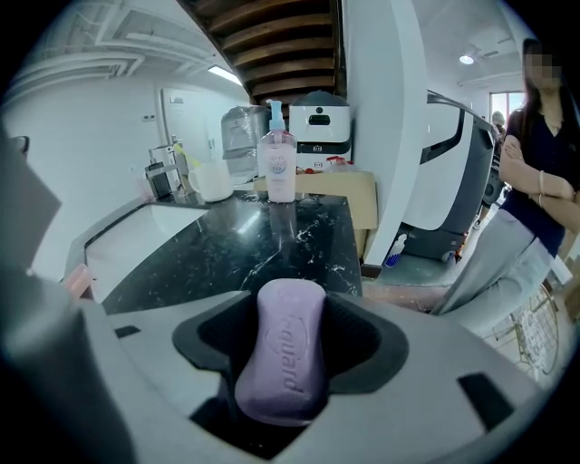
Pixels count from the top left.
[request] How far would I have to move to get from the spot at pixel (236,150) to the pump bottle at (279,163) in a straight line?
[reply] 129.0 cm
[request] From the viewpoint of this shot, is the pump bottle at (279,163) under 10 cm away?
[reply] no
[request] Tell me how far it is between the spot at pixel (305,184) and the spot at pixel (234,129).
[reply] 110.9 cm
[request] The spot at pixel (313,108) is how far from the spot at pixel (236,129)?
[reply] 74.6 cm
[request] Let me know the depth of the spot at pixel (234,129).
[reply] 110.5 cm
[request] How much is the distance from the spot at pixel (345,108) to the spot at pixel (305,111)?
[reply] 31.7 cm
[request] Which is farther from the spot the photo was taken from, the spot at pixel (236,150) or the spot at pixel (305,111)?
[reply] the spot at pixel (236,150)
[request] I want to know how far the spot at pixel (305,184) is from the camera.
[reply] 58.3 cm
